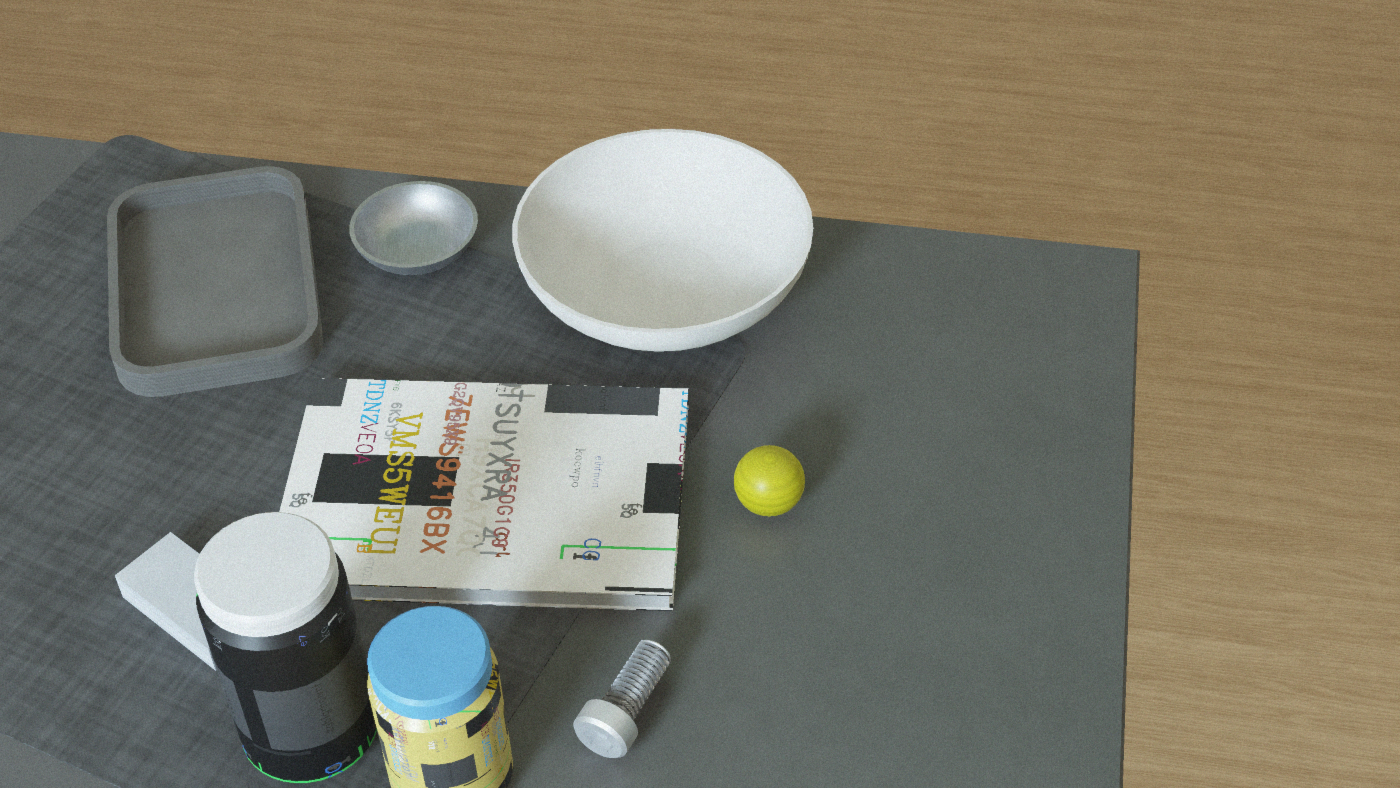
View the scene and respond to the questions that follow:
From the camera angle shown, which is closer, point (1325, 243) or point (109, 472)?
point (109, 472)

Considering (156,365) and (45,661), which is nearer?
(45,661)

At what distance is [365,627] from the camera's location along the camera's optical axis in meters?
1.067

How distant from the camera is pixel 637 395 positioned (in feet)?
3.808

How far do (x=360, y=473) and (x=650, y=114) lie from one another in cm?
130.6

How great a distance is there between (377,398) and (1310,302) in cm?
129.1

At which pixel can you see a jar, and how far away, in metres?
(286, 645), 0.913 metres

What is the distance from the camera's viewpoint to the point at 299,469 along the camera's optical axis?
1.126 m

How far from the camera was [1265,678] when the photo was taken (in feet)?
5.917

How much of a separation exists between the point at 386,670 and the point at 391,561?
0.544 feet

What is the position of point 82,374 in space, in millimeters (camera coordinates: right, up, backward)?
(-374, 12, -1199)

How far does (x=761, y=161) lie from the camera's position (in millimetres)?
1250

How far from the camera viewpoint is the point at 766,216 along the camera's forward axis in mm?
1252

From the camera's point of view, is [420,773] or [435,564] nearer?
[420,773]

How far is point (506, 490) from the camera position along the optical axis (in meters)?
1.113

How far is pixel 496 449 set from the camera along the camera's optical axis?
1134 millimetres

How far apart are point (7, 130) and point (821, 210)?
97.7 cm

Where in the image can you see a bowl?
(414, 227)

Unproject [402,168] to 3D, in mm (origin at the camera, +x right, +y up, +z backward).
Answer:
(-346, 262, -2305)
